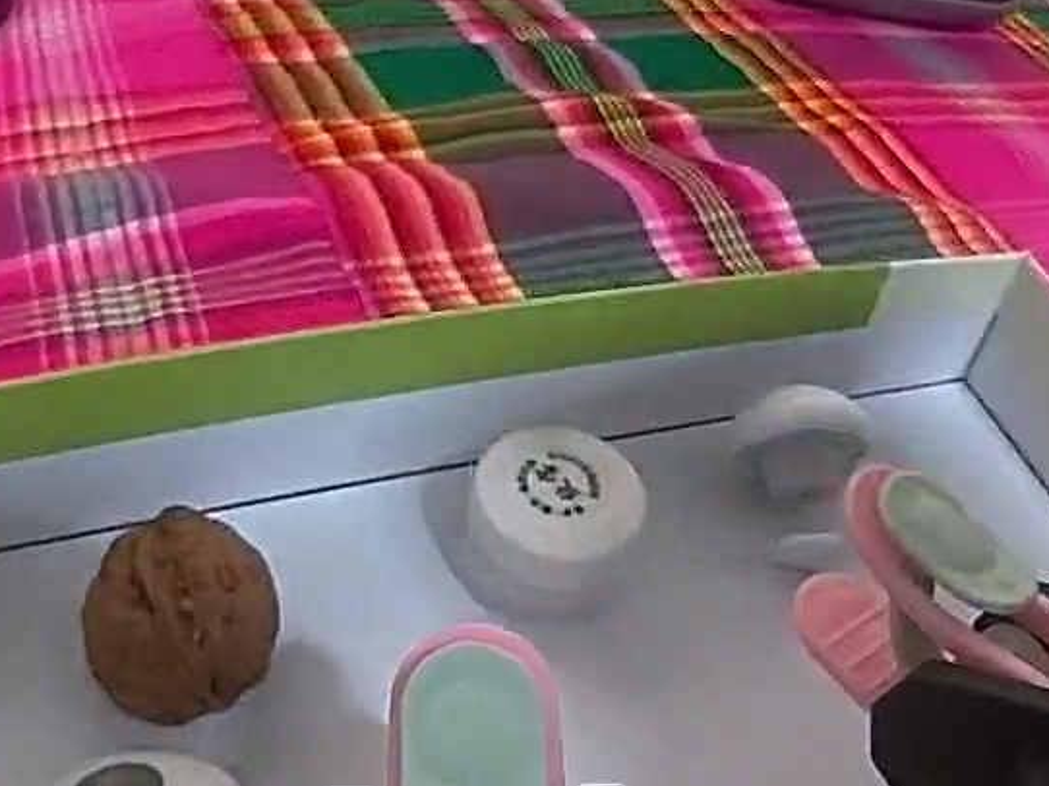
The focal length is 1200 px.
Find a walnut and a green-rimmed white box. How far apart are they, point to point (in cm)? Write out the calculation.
Walnut: pixel (179, 606), depth ≈ 15.6 cm
Green-rimmed white box: pixel (281, 364), depth ≈ 17.5 cm
Difference across the image ≈ 3.6 cm
Depth difference = 17.5 - 15.6 = 1.9 cm
Straight-line distance = √(difference across the image² + depth difference²) = √(3.6² + 1.9²) = 4.1 cm
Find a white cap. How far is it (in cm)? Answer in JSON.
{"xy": [556, 510], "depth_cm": 17.8}
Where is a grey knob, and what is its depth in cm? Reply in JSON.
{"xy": [798, 448], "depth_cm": 19.5}
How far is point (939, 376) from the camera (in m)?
0.234
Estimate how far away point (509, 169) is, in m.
0.271
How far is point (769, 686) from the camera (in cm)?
18.5
